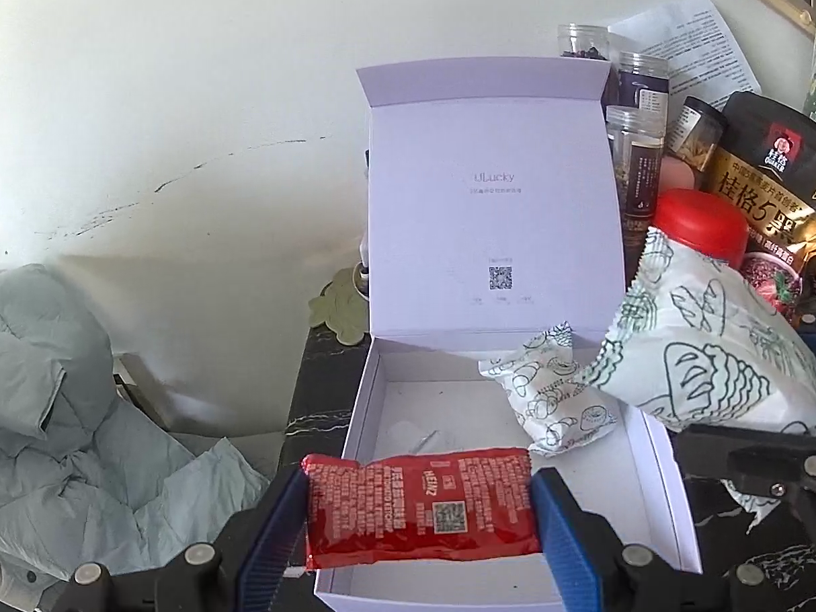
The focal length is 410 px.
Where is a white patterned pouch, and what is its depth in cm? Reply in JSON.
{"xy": [565, 413], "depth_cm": 28.8}
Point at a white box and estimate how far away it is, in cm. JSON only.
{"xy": [491, 168], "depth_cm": 33.4}
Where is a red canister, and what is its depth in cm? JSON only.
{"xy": [700, 220], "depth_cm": 29.2}
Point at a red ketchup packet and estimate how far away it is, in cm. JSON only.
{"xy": [457, 505], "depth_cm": 11.0}
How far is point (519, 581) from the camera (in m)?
0.241
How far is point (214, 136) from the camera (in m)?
0.425
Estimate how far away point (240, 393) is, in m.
0.726
